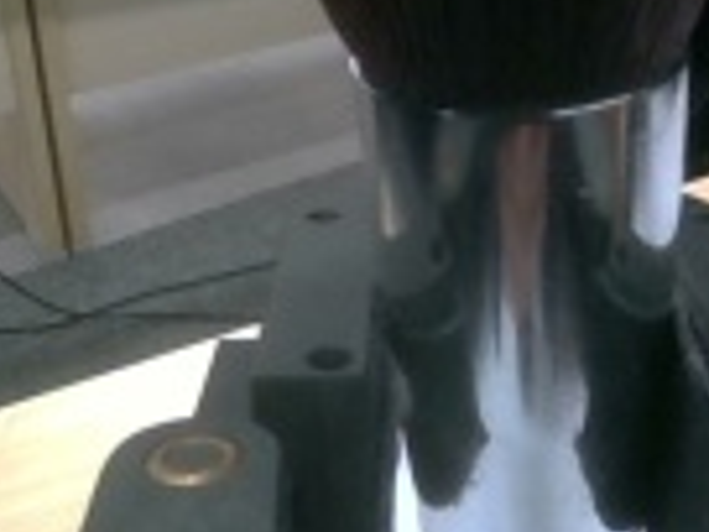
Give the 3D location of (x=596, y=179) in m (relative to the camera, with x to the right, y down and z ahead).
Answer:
(0.017, -0.006, 0.077)

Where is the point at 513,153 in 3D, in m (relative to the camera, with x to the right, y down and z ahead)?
(0.011, -0.008, 0.076)

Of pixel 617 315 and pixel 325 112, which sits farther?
pixel 325 112

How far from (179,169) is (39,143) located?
23.6 centimetres

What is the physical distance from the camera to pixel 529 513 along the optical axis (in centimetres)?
9.2

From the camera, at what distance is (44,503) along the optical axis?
386 mm

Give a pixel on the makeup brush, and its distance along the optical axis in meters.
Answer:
[518, 54], 0.071 meters

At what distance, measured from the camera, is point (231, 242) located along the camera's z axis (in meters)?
1.655

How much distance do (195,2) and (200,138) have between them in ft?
0.701

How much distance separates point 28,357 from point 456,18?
4.793 ft

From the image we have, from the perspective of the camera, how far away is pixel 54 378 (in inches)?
56.09

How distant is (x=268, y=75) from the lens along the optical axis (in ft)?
5.381

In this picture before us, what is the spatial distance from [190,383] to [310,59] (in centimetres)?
127.6

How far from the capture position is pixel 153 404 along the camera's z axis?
0.425 m

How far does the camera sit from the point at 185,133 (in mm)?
1617

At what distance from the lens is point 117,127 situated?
1.552 m

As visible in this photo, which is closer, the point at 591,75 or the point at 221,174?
the point at 591,75
